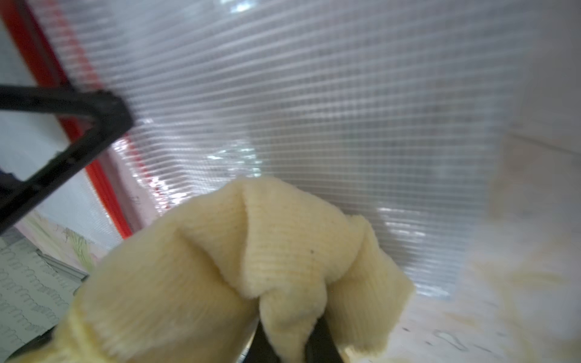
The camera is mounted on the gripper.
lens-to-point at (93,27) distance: 9.1 centimetres.
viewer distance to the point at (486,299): 9.5 centimetres.
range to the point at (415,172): 7.5 centimetres.
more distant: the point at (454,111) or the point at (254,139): The point at (254,139).
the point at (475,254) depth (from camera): 8.5 centimetres.
